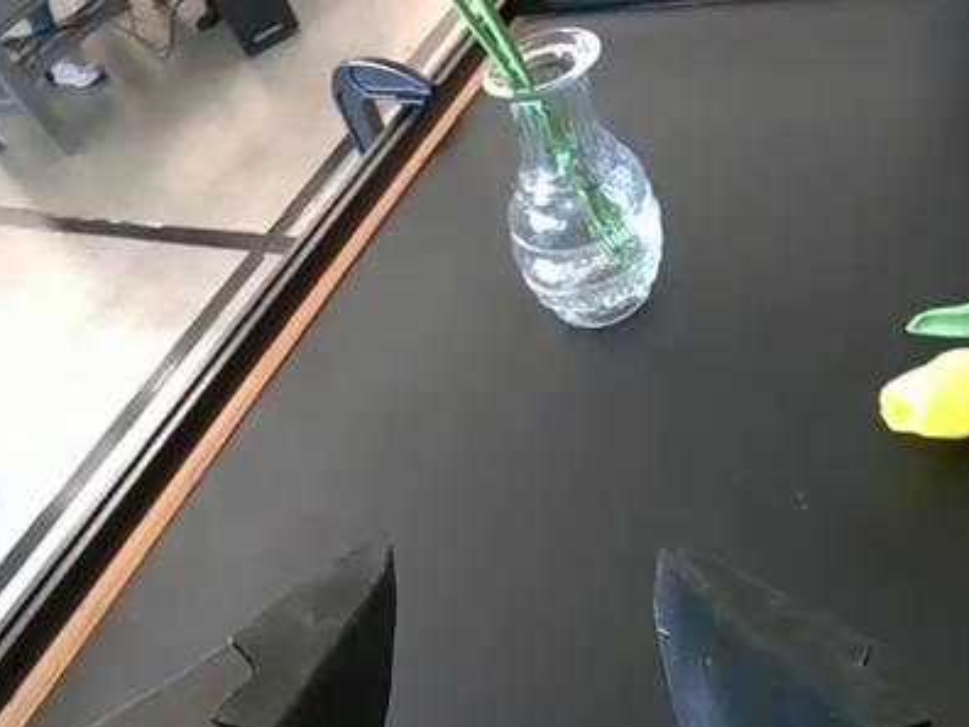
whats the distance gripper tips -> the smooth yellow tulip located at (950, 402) It measures 0.254 metres.
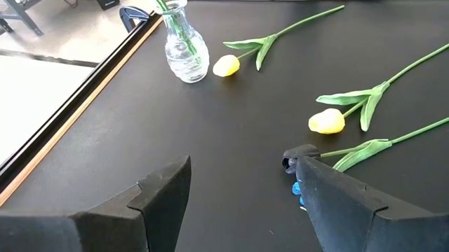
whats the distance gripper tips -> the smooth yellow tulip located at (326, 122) It measures 0.214 metres.
